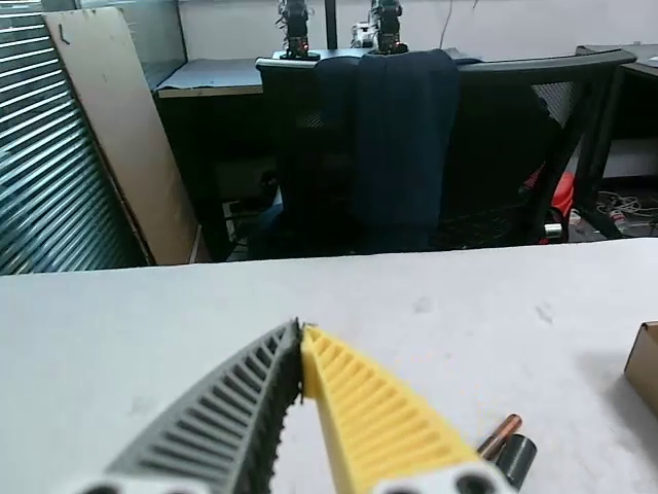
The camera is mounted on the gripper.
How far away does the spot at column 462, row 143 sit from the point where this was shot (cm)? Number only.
63.6
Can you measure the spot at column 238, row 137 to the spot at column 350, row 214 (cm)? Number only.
66.6
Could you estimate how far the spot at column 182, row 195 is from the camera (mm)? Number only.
1099
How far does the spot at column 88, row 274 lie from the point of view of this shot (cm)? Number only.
48.1
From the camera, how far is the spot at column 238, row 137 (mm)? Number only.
1143
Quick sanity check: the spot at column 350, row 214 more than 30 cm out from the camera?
yes
